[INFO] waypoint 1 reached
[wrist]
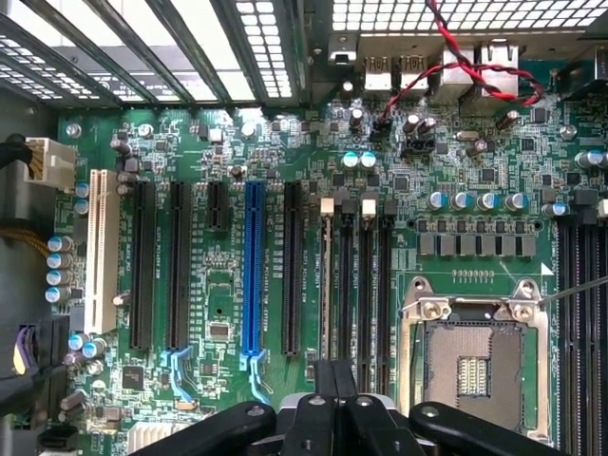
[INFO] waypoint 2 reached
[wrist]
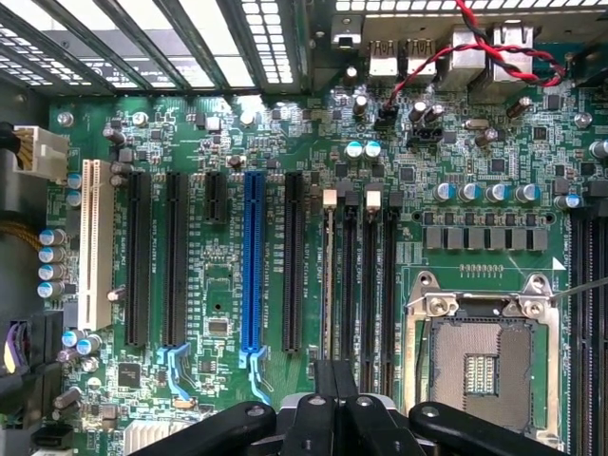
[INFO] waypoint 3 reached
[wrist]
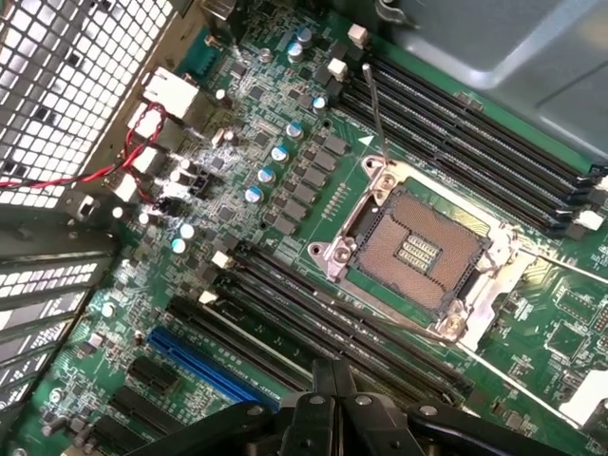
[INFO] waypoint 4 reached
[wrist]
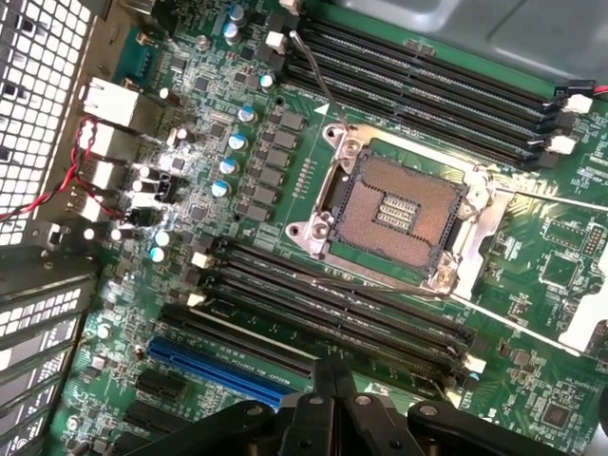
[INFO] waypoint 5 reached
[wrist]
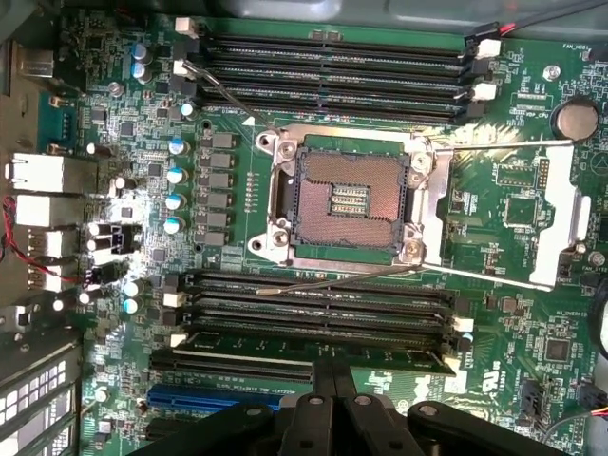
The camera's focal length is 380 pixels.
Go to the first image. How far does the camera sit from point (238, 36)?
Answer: roughly 13.7 centimetres
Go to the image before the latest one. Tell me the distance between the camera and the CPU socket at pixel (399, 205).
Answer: roughly 19.9 centimetres
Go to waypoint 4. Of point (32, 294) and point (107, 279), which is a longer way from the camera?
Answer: point (107, 279)
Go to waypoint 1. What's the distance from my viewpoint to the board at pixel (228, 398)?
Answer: roughly 20.1 centimetres
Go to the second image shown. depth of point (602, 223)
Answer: roughly 18.1 centimetres
